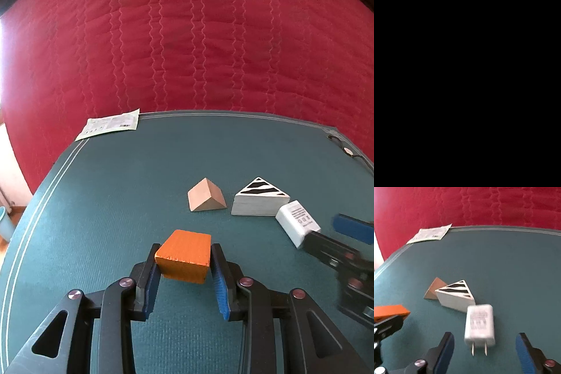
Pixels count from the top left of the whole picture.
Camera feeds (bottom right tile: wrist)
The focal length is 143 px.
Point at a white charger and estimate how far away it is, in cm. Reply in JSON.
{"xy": [479, 324], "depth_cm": 14.4}
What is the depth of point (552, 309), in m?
0.171
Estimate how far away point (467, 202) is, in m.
0.393
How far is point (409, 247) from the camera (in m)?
0.387
